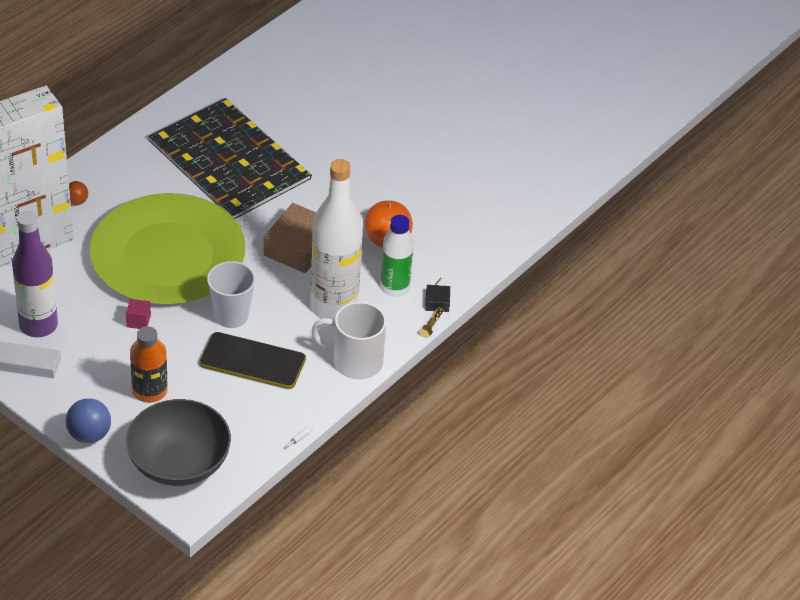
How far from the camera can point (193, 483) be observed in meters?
3.042

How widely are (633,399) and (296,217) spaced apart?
3.064 feet

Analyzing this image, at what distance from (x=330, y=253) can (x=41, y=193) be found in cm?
47.2

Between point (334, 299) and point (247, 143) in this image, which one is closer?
point (334, 299)

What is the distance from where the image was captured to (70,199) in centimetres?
343.6

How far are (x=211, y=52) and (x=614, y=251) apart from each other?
1.027 m

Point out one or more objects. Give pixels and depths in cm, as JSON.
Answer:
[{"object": "plate", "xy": [164, 247], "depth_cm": 340.0}, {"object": "ball", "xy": [78, 193], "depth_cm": 343.2}]

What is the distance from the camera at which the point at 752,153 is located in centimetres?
452.5

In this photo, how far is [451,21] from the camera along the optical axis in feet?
12.574

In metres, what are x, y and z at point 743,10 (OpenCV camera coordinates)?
(0.634, -0.534, 3.898)

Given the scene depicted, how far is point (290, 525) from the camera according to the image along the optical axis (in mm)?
3786

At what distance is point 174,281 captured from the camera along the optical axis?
3350mm

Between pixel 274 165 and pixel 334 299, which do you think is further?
pixel 274 165

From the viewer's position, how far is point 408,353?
327.7 cm

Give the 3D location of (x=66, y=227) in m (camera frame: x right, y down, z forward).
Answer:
(-0.533, -0.116, 3.375)

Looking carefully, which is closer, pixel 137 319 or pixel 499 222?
pixel 137 319

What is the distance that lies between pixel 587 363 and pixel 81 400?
1.293 meters

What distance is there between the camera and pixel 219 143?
11.692 ft
